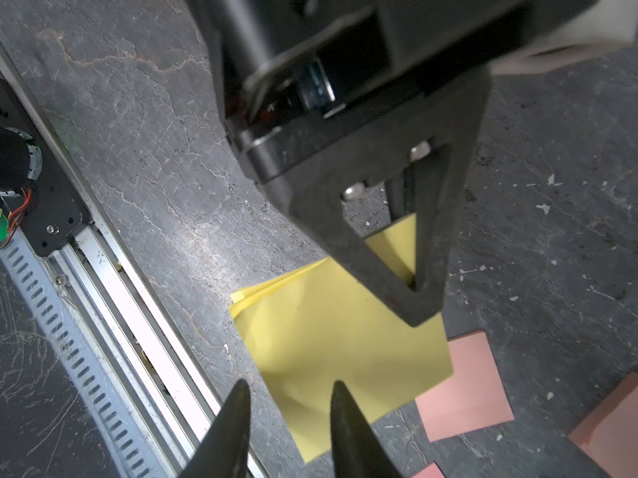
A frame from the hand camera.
> To carry something from the thin pink page at (x=465, y=405) over to the creased yellow page at (x=321, y=334), which direction in the camera image does the arm travel, left or right?
left
> If the camera's view of one object were obstructed by the other after lining them up, which would be doing the obstructing, the creased yellow page at (x=321, y=334) or the thin pink page at (x=465, y=405)?
the creased yellow page
> Looking through the back of a transparency of this image, is the thin pink page at (x=465, y=405) on the right or left of the creased yellow page at (x=321, y=334)?
left
> If depth keying removed only the more distant of the thin pink page at (x=465, y=405) and the creased yellow page at (x=321, y=334), would the creased yellow page at (x=321, y=334) disappear from the picture?
no
